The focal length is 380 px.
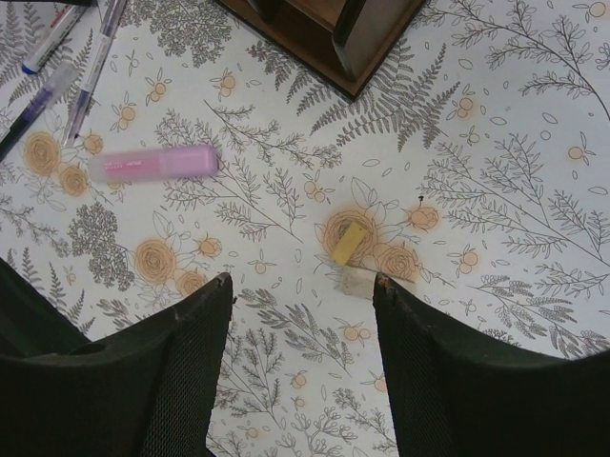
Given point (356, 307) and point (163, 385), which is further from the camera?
point (356, 307)

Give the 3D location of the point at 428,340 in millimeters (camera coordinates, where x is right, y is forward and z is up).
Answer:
(27, 82, -24)

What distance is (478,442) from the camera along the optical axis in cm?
6.3

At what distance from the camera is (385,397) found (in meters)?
0.297

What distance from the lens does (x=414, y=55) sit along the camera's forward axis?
10.33 inches

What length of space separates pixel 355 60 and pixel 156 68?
0.177 metres

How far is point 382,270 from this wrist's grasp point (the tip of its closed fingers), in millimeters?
149

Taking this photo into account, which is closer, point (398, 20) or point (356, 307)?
point (398, 20)

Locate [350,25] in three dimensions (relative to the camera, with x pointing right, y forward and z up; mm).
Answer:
(22, 181, 101)

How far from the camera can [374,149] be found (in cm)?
27.6

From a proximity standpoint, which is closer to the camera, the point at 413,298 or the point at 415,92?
the point at 413,298

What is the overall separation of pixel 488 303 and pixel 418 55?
0.184m

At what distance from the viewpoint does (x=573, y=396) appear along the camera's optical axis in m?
0.042

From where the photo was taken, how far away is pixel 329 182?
11.26 inches

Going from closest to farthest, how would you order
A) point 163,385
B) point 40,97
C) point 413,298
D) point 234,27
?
point 163,385
point 413,298
point 234,27
point 40,97

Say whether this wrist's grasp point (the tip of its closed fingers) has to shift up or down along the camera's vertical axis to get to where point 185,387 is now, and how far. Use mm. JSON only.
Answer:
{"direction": "down", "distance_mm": 19}

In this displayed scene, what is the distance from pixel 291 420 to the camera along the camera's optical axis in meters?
0.317

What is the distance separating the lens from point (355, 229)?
265 mm

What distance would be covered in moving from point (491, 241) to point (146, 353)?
0.254 metres

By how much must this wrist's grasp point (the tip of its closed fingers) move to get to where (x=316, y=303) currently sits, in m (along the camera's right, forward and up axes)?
(0.011, 0.150, -0.037)

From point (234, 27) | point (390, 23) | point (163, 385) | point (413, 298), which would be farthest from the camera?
point (234, 27)

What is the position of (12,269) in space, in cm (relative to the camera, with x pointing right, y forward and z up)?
(-28.6, 36.2, -3.6)

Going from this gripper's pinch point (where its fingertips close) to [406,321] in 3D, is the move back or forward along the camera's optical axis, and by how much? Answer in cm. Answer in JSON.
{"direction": "back", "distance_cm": 5.1}

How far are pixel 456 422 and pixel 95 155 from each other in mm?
349

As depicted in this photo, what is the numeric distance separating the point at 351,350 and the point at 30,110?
0.350 metres

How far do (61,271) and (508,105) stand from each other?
1.315ft

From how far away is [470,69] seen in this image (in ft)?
0.839
